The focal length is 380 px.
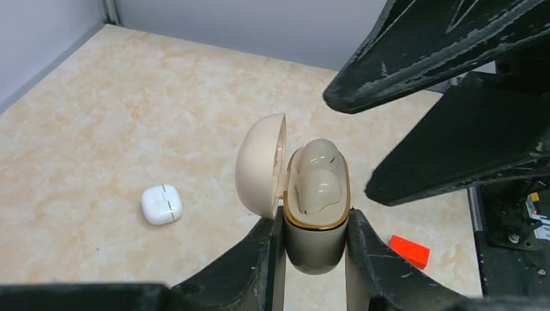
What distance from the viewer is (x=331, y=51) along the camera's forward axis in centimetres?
79.6

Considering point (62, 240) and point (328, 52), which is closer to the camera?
point (62, 240)

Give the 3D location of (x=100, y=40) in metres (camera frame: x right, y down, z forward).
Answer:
(-0.328, -0.217, 0.764)

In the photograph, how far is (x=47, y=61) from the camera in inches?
28.01

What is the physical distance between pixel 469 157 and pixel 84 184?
506 mm

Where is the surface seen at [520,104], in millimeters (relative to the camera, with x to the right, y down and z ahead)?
(88, -18, 129)

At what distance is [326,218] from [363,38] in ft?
2.326

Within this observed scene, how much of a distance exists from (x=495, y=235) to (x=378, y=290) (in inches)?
19.88

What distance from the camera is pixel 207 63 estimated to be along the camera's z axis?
2.420ft

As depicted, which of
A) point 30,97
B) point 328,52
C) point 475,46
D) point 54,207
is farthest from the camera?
point 328,52

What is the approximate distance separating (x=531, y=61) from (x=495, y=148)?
1.67 inches

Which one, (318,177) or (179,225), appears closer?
(318,177)

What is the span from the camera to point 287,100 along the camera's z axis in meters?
0.674

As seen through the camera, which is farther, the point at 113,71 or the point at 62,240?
the point at 113,71

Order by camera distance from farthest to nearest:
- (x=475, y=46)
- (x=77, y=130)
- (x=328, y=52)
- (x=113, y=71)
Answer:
(x=328, y=52), (x=113, y=71), (x=77, y=130), (x=475, y=46)

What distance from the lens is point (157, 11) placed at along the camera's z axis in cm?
83.5

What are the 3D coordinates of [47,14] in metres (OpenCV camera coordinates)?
(-0.390, -0.243, 0.703)

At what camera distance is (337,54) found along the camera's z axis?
798 millimetres

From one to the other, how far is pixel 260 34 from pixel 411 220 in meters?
0.506

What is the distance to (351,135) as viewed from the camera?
62.2 cm

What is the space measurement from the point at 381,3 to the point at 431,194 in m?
0.667

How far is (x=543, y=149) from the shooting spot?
4.45 inches

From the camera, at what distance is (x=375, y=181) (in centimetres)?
13.6
